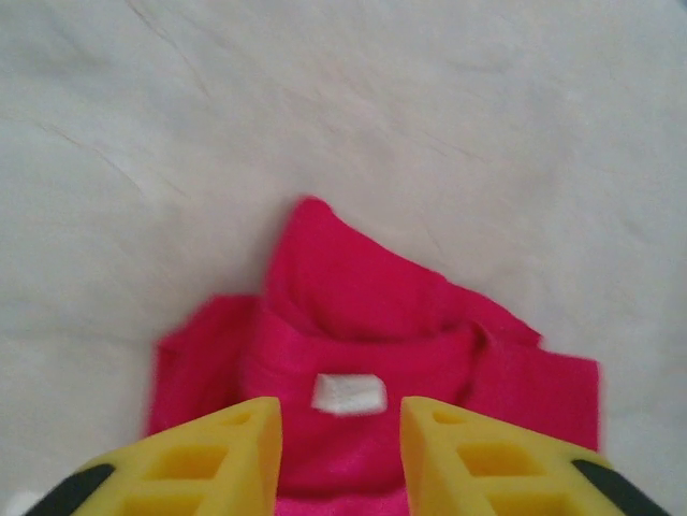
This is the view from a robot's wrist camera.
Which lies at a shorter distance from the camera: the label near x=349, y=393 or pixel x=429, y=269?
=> the label near x=349, y=393
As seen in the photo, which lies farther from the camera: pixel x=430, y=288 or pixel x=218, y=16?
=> pixel x=430, y=288
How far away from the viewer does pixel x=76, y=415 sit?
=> 18.1 cm
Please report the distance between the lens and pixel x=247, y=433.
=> 7.3 cm
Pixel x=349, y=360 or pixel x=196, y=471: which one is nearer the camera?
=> pixel x=196, y=471
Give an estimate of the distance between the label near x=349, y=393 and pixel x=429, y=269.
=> 10.2 cm
